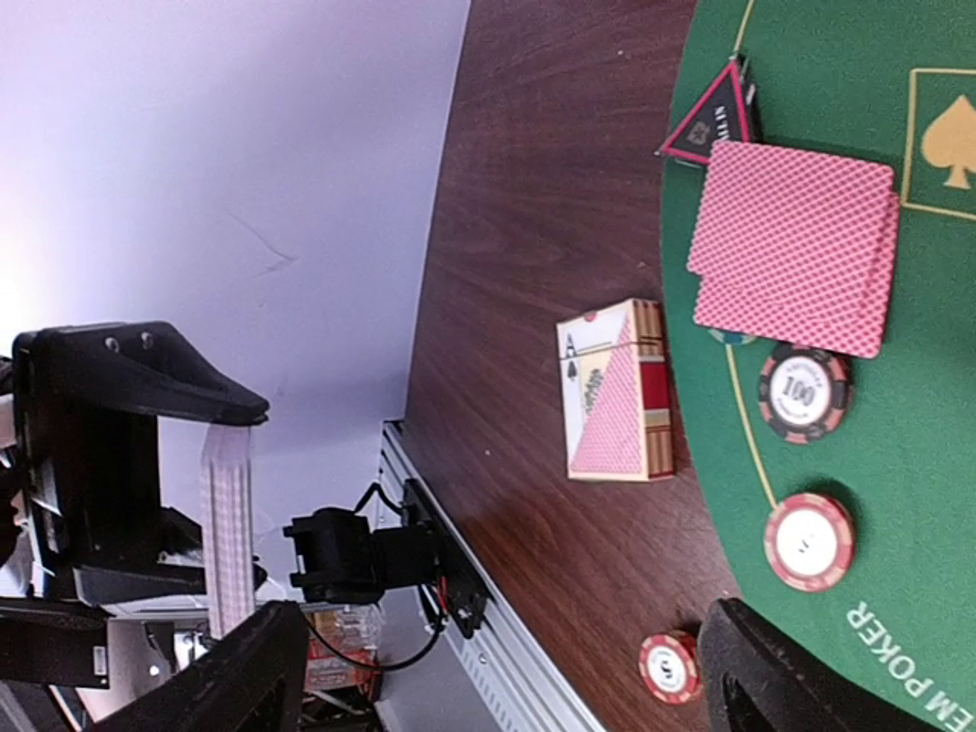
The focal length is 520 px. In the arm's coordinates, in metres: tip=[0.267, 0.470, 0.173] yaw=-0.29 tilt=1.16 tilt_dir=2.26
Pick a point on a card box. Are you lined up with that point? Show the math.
Card box: at (618, 391)
Spot straight below the gripper: (839, 525)
Error right in the picture ≈ -0.116 m
Error up in the picture ≈ 0.059 m
Picture right, in the arm's axes = (cos(yaw), sin(yaw)) = (cos(-0.29), sin(-0.29)) = (0.958, -0.286)
Picture up, in the arm's axes = (-sin(yaw), cos(yaw)) = (0.286, 0.958)
Move = error right · picture right + error up · picture up = -0.116 · (0.958, -0.286) + 0.059 · (0.286, 0.958) = (-0.094, 0.090) m
New position = tip + move = (0.267, 0.470) + (-0.094, 0.090) = (0.173, 0.560) m
Length of the move = √((-0.094)² + 0.090²) = 0.130 m
Lined up (within 0.02 m)? 0.130 ≥ 0.02, so no
